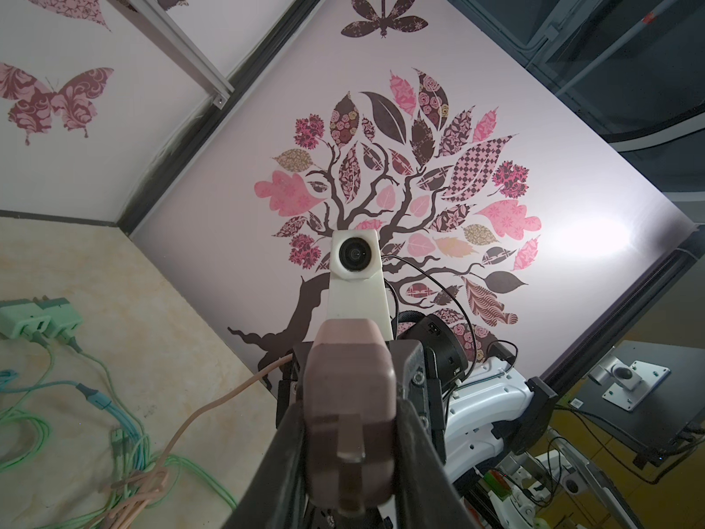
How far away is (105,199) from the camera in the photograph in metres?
0.70

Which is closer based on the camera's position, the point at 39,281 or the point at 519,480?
the point at 39,281

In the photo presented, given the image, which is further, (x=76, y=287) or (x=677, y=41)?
(x=677, y=41)

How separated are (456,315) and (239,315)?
55.5 centimetres

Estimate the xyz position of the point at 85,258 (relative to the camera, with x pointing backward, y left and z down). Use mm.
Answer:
(-561, 519, -12)

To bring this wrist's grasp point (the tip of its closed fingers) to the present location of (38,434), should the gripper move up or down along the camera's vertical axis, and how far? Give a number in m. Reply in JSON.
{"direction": "down", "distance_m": 0.127}

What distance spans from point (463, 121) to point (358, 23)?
0.35 meters

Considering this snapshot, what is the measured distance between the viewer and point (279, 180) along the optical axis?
0.76 m

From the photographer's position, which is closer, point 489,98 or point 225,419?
point 225,419

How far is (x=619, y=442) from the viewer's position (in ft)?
1.95

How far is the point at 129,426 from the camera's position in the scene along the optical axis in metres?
0.39

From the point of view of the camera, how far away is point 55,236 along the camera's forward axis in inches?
21.43

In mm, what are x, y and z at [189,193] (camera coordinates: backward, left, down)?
(-776, 437, -179)

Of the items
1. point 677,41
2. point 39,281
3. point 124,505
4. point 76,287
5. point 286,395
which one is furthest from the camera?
point 677,41

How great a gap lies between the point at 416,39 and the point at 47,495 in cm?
96.5

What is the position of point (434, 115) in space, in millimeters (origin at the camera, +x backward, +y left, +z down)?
(-717, -201, -343)

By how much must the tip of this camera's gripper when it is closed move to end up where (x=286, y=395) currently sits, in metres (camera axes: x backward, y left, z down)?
(-0.108, 0.042, 0.036)

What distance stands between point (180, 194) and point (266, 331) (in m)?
0.41

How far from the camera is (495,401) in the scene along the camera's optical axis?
35.7 cm

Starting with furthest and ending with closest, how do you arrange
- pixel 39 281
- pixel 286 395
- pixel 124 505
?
1. pixel 39 281
2. pixel 124 505
3. pixel 286 395

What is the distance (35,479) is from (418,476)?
441mm

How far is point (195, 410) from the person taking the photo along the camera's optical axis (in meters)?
0.50

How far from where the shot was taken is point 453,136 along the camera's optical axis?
2.345 ft

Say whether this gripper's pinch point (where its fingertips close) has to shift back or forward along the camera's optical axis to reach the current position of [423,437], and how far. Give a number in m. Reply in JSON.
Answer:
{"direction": "back", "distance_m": 0.019}

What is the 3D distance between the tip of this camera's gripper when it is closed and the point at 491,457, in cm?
41.9

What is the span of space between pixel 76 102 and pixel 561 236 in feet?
3.40

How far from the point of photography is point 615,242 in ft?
2.28
